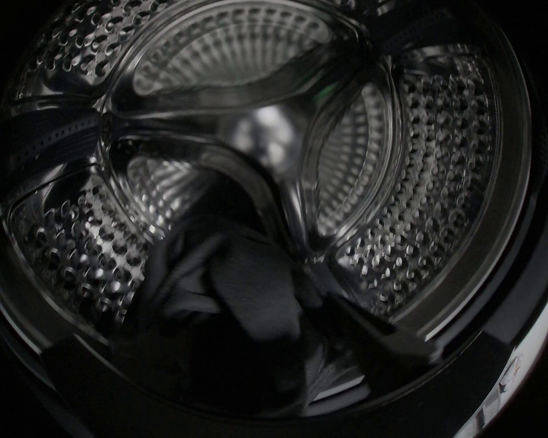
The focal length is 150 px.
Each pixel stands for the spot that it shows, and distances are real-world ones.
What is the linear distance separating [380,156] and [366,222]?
141 millimetres

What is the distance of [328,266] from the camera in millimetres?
281

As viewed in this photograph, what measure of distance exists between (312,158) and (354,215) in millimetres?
181

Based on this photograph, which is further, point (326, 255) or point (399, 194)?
point (326, 255)

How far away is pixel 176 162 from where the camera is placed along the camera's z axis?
171 millimetres

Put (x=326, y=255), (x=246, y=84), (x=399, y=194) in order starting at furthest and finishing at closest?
(x=326, y=255) > (x=399, y=194) > (x=246, y=84)

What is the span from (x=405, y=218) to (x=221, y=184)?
308mm

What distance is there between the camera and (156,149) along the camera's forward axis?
0.16 metres

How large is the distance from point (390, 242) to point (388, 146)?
189 millimetres

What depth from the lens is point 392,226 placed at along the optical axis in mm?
227

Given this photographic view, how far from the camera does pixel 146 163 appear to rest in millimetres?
164

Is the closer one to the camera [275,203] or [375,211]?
[275,203]

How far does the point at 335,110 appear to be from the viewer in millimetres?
162

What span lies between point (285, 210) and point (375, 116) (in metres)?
0.26

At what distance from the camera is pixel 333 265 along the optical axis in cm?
28.1

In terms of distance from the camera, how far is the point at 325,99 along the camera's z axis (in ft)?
0.49

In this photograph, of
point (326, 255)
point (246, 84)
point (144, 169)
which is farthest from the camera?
point (326, 255)

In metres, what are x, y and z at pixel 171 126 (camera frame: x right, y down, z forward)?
(-0.133, -0.120, 0.149)

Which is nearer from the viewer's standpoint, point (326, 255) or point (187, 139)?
point (187, 139)

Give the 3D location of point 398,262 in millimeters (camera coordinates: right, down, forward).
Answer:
(203, 72, 191)

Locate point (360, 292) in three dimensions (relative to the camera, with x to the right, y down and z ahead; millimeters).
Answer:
(150, 129, 218)

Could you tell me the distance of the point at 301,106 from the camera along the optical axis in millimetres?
150
